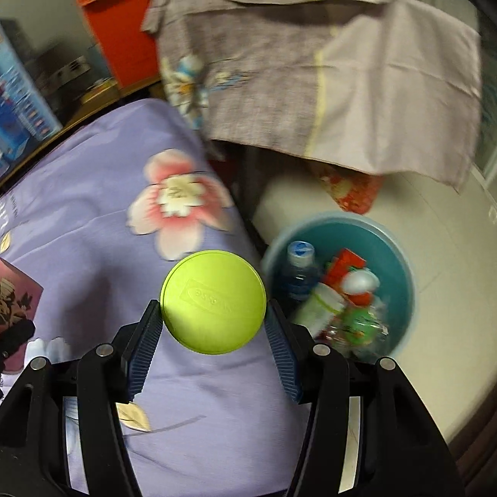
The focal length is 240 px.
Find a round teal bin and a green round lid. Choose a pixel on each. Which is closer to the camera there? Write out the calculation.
Round teal bin: pixel (337, 230), depth ~ 32.8 cm
Green round lid: pixel (213, 294), depth ~ 11.6 cm
Compare the depths: 11.6 < 32.8
Closer: green round lid
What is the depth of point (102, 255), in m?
0.291
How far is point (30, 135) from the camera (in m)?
0.540
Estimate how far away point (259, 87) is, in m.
0.436
